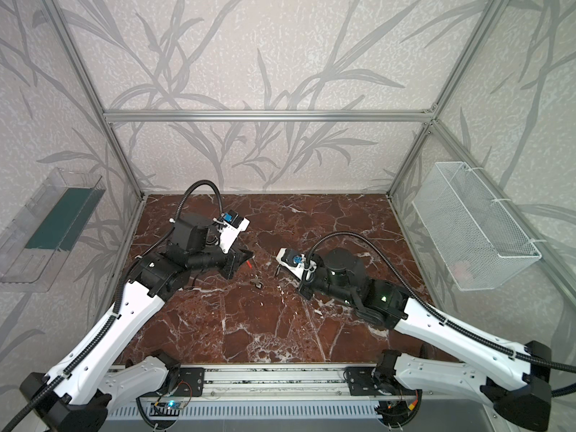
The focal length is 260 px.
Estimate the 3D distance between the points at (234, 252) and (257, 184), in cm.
70.7
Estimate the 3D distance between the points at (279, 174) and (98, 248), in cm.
79.6
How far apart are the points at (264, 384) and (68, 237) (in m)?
0.65
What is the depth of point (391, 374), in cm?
63.4
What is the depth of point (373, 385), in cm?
73.9
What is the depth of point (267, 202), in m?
1.21
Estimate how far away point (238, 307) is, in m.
0.90
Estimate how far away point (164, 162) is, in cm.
115.6
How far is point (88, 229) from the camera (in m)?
0.93
